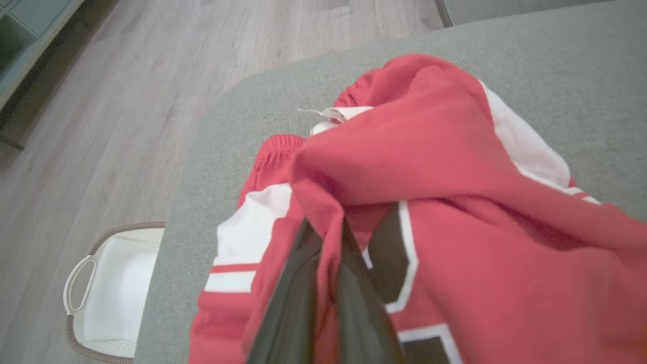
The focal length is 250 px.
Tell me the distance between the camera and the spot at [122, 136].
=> Roughly 913 millimetres from the viewpoint.
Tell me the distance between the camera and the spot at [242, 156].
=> Roughly 229 millimetres from the viewpoint.
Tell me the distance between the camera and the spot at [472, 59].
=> Roughly 205 millimetres from the viewpoint.
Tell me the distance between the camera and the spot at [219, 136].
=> Roughly 254 millimetres from the viewpoint.
